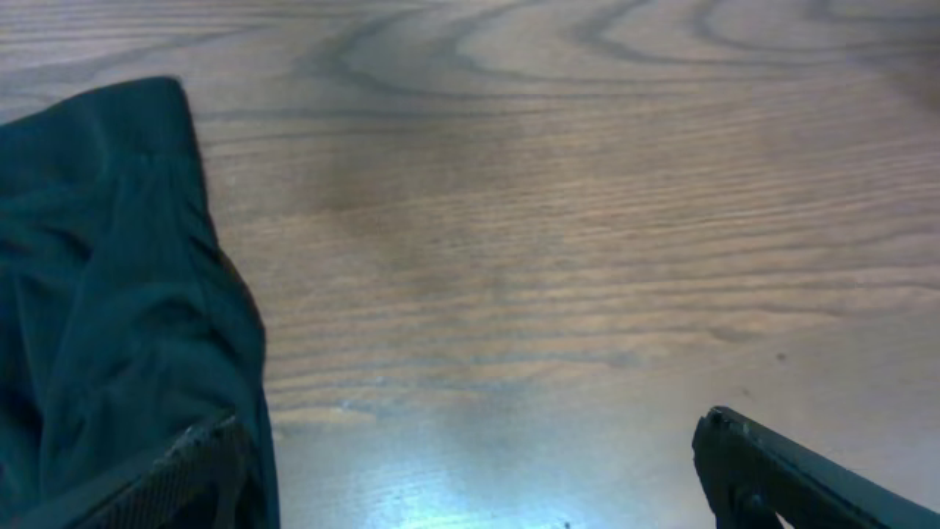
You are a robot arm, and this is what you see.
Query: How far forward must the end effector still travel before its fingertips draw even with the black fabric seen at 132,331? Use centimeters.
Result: About 16.1 cm.
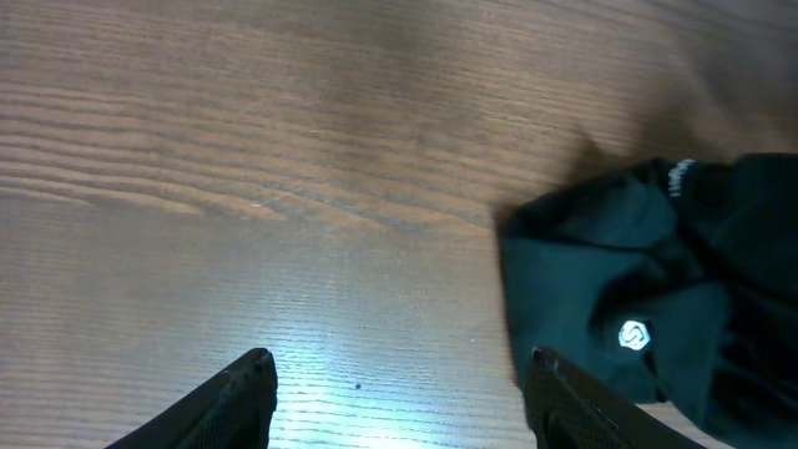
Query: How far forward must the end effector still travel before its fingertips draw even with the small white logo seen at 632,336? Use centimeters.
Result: About 14.1 cm.
